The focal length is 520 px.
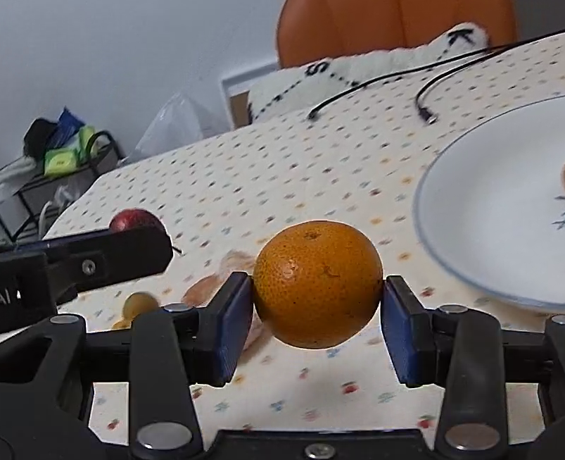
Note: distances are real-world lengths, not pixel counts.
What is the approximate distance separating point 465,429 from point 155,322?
58 mm

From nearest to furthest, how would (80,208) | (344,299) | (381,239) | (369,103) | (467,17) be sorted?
(344,299) → (381,239) → (369,103) → (80,208) → (467,17)

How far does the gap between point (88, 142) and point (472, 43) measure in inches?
59.08

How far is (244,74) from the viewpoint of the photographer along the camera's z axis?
181.1 centimetres

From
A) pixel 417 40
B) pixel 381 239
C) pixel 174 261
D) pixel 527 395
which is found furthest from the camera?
pixel 417 40

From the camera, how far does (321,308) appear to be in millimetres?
133

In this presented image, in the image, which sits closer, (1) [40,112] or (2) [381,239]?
(2) [381,239]

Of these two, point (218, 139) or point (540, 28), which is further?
point (540, 28)

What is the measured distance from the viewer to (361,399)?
244mm

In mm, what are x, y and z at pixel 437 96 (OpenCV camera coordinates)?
(157, -133, 505)

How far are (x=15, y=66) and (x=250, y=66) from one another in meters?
1.012

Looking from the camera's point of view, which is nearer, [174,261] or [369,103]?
[174,261]

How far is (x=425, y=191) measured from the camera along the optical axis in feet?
0.985

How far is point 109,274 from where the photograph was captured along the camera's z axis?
0.167 metres

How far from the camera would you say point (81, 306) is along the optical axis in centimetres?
41.3

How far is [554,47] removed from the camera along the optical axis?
0.496 m

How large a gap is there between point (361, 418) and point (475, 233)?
5.09 inches

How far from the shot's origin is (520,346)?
9.0cm

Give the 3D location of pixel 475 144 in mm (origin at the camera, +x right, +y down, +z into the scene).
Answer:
(127, -55, 329)

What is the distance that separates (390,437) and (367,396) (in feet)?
0.629

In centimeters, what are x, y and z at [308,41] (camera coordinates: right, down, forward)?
(4.8, -36.3, 97.6)

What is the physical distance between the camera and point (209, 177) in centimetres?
54.4

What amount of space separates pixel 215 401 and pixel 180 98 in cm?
157.9
